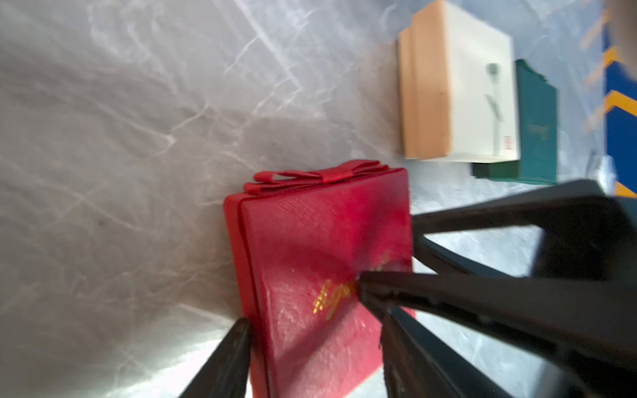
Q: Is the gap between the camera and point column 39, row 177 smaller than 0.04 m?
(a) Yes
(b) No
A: b
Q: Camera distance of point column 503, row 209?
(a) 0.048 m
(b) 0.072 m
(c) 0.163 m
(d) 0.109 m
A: d
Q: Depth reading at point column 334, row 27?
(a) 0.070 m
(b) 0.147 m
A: b
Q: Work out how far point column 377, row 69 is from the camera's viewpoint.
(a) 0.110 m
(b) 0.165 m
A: b
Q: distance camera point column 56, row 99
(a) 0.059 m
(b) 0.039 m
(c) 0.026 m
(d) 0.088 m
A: d
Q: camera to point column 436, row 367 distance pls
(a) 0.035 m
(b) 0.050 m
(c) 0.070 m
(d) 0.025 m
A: c
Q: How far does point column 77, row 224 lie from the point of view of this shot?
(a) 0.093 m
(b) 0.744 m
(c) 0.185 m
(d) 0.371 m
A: a
